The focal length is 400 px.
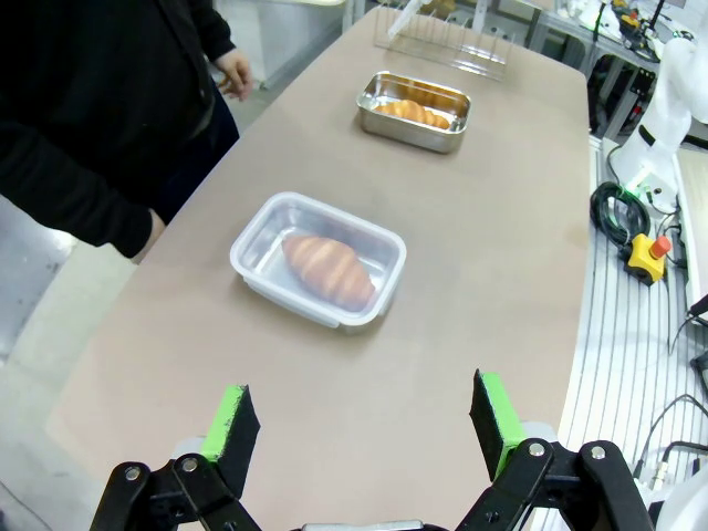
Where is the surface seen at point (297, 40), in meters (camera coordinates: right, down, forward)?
(-0.357, -1.438, 2.200)

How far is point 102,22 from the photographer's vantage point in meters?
0.353

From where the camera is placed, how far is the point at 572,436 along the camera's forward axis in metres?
0.549

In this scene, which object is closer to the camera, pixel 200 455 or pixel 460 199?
pixel 200 455

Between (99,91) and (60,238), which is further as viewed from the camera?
(60,238)

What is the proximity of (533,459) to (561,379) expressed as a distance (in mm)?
434

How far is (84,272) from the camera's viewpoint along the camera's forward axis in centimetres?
151.9

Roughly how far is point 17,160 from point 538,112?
894mm

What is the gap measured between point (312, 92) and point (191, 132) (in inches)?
9.59

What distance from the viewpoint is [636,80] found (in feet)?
5.159

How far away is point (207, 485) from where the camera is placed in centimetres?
8.9

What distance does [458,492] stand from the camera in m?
0.387

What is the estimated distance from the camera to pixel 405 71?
0.769 metres

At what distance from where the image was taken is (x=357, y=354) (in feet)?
1.530

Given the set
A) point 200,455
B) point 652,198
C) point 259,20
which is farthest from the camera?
point 259,20

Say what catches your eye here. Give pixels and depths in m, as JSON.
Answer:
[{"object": "croissant", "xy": [326, 266], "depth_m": 0.472}]

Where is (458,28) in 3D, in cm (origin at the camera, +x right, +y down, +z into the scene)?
(27.5, -64.2, 90.2)

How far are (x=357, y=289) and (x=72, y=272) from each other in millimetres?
1665
